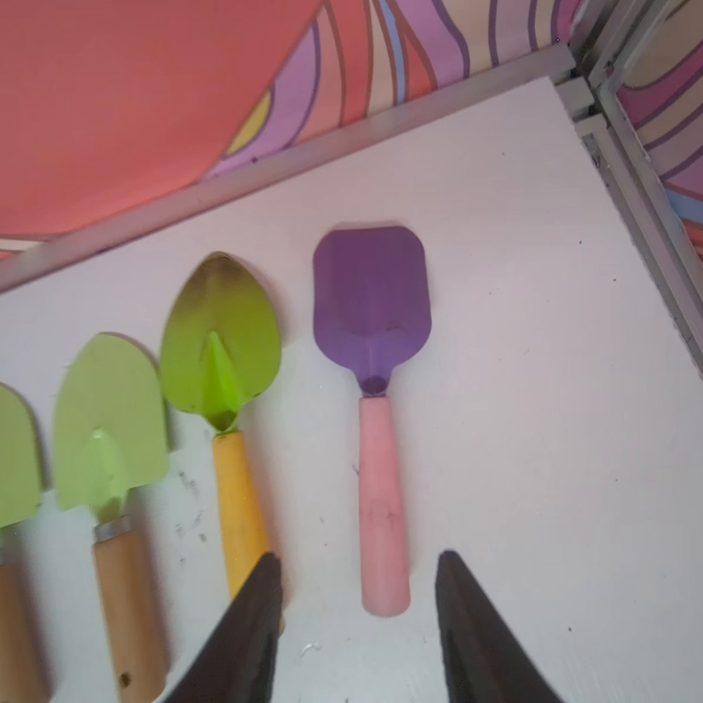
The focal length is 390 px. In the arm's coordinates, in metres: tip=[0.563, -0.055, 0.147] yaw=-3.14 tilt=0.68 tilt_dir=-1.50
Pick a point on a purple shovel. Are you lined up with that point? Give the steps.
Purple shovel: pixel (370, 292)
Spot straight below the gripper: (373, 505)
Offset right in the picture ~ -0.002 m
Offset up in the picture ~ 0.107 m
Picture right, in the arm's axes = (cos(yaw), sin(yaw)) = (cos(-3.14), sin(-3.14)) = (-1.000, -0.002)
Picture up, in the arm's axes = (-sin(yaw), cos(yaw)) = (0.002, -1.000)
Move = offset right * picture right + offset up * picture up = -0.002 * (-1.000, -0.002) + 0.107 * (0.002, -1.000) = (0.002, -0.107) m
Target = tip + move = (0.563, -0.055) + (0.002, -0.107) = (0.565, -0.162) m
Distance to move = sqrt(0.002**2 + (-0.107)**2) = 0.107 m
Lined up (within 0.02 m)? 0.107 >= 0.02, so no
